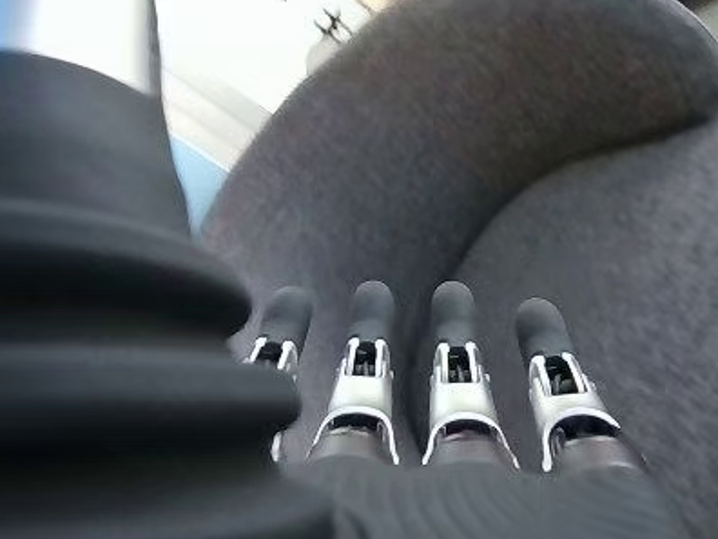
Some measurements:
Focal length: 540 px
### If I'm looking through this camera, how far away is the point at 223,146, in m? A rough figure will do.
1.91 metres.

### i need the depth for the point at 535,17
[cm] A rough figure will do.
61 centimetres.

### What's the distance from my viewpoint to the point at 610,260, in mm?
549 millimetres.

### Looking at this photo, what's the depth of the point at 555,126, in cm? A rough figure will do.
72 centimetres.

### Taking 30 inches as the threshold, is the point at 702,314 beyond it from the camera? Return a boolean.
False

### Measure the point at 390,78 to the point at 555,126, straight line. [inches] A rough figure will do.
10 inches.

